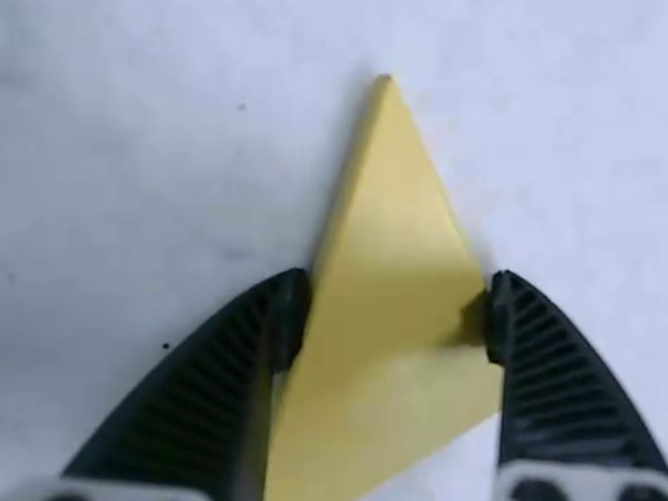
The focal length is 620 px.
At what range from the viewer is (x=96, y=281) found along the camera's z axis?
12.7 centimetres

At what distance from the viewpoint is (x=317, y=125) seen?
0.117 meters

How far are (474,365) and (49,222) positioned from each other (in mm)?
90

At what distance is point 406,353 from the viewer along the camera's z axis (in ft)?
0.429

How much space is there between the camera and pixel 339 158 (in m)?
0.120

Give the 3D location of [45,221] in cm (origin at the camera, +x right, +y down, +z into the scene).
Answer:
(-5.4, -0.6, 12.2)

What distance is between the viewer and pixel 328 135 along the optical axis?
11.8 centimetres

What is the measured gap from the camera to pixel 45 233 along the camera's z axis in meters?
0.123

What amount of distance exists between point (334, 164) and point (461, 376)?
0.055 metres

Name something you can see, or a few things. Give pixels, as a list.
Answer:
- yellow triangle (385, 268)

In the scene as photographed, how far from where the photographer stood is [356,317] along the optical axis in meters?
0.125

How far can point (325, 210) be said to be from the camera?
123mm

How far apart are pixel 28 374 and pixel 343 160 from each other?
0.078 metres

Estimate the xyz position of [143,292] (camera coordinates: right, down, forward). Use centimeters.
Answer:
(-3.7, 0.8, 12.8)
